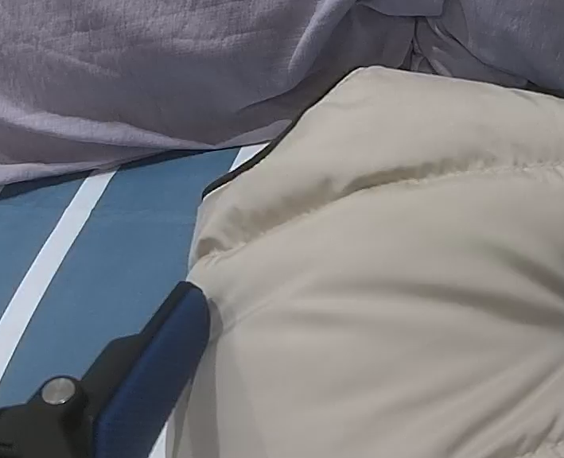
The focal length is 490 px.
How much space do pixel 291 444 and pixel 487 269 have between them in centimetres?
5.7

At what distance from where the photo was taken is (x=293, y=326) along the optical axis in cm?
10.7

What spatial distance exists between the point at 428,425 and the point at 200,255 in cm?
8.0

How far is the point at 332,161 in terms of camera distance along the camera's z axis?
0.125m

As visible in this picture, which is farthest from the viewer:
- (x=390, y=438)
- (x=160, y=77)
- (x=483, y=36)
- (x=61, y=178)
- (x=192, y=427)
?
(x=61, y=178)

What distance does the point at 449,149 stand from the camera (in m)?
0.116

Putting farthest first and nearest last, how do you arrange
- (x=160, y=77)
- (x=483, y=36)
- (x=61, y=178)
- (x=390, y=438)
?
(x=61, y=178), (x=160, y=77), (x=483, y=36), (x=390, y=438)

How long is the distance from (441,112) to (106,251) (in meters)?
0.248

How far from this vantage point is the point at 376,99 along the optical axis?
133mm

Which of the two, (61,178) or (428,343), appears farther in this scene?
(61,178)

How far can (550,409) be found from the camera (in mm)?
87

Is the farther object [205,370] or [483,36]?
[483,36]

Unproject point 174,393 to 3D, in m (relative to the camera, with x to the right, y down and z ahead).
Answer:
(-0.024, 0.035, 0.098)

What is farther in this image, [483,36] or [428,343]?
[483,36]

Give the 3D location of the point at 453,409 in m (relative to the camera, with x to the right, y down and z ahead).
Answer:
(0.033, 0.038, 0.091)

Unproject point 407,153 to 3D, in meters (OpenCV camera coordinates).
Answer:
(0.031, -0.019, 0.119)

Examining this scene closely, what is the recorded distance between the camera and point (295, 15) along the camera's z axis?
0.965ft

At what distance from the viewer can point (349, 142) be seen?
126 mm

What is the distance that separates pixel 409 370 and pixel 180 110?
289 millimetres

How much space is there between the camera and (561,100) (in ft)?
0.406

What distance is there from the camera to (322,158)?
126 mm

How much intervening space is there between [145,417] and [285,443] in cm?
3.0

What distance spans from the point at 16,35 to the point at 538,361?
38.9 cm
